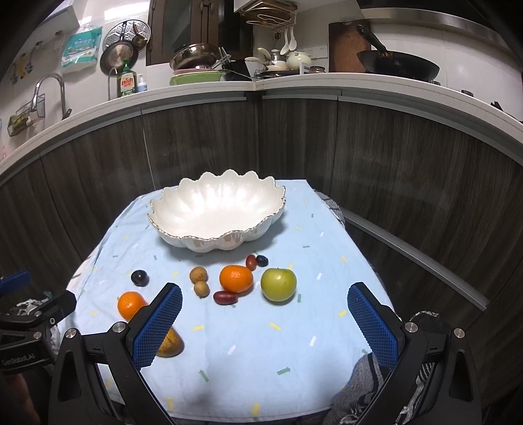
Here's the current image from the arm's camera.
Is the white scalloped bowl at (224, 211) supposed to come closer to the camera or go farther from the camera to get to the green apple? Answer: Closer
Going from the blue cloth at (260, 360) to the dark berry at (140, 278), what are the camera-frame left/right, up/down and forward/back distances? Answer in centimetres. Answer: Left: 20 centimeters, then up: 7 centimeters, then forward: 8 centimeters
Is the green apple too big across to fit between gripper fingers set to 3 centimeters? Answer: Yes
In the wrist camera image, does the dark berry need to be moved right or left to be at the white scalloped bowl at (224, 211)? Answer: Right
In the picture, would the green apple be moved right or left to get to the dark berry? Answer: Left
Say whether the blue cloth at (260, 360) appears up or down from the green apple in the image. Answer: Down
